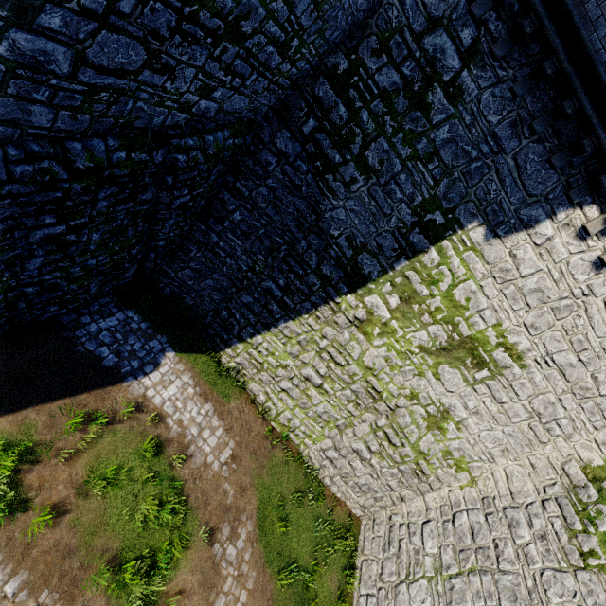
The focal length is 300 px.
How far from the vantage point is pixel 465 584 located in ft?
31.6

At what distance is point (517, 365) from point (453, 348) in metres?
2.02

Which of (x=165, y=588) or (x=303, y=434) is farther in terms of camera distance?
(x=303, y=434)

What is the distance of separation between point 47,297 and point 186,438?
209 inches

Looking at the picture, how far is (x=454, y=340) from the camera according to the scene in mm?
10211

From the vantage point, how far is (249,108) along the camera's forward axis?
7.86 meters

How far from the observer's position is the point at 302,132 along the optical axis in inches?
356

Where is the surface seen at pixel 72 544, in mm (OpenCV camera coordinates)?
(-4955, 5199, 6512)

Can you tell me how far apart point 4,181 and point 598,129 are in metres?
11.6

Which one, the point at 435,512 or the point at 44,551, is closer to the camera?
the point at 44,551

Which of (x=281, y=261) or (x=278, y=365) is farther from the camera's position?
(x=278, y=365)

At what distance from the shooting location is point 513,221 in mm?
8438

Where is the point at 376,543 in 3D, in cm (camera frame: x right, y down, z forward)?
(304, 995, 1255)

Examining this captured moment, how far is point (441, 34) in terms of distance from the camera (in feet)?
24.2

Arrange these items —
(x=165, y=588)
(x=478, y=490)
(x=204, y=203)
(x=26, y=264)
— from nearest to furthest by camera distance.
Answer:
(x=26, y=264), (x=165, y=588), (x=204, y=203), (x=478, y=490)

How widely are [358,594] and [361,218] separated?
13.7 m

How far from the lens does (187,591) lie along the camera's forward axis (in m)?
7.59

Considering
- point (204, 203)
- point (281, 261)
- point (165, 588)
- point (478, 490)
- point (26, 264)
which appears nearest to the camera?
point (26, 264)

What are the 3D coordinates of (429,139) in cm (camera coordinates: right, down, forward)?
(344, -445, 825)

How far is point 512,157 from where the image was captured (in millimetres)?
7902

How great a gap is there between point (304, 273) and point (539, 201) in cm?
688

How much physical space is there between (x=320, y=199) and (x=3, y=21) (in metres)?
7.48

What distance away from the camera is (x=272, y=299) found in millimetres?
10906
